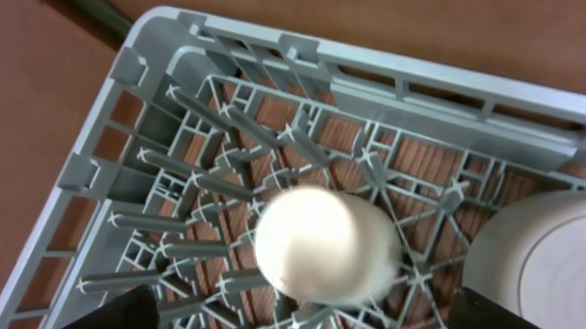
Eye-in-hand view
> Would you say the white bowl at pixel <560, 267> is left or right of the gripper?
Easy: right.
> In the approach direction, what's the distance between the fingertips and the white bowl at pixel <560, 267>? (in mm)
Something like 48 millimetres.
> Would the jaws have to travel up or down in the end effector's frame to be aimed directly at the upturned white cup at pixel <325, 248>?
Shift down.
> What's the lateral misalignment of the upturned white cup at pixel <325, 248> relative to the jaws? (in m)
About 0.011 metres to the right.
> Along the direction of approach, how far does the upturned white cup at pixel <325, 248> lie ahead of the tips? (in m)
0.063 metres in the pointing direction.
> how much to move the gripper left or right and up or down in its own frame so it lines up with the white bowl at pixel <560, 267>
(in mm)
It's 117 millimetres to the right and 25 millimetres down.
